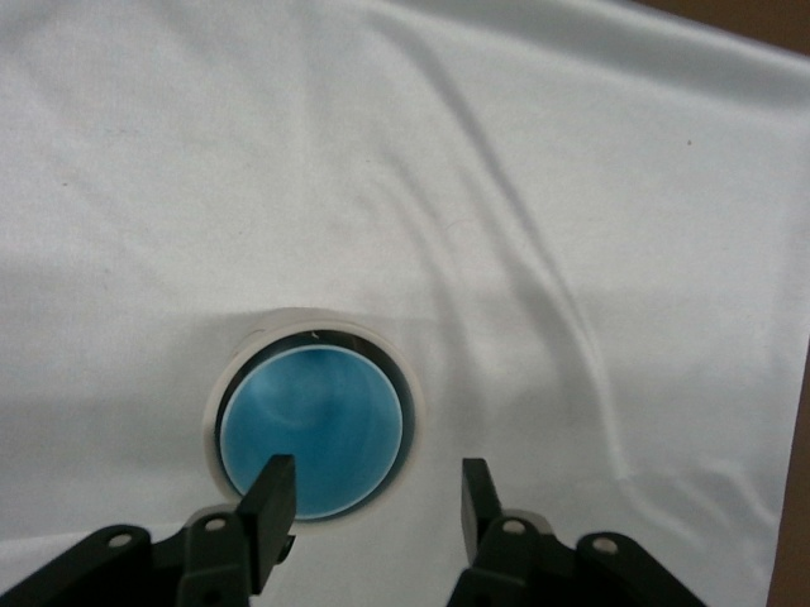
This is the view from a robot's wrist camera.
would 12 cm of forward travel leave the gripper short of the cloth at (549,192) Answer: yes
What's the horizontal offset of the cloth at (549,192) from the tool tip in this view in centimeters? Round it. Answer: 10 cm right.
In image space from the wrist cam, does the gripper go up or down toward the cloth at (549,192)? Answer: Head up to aim at the cloth at (549,192).
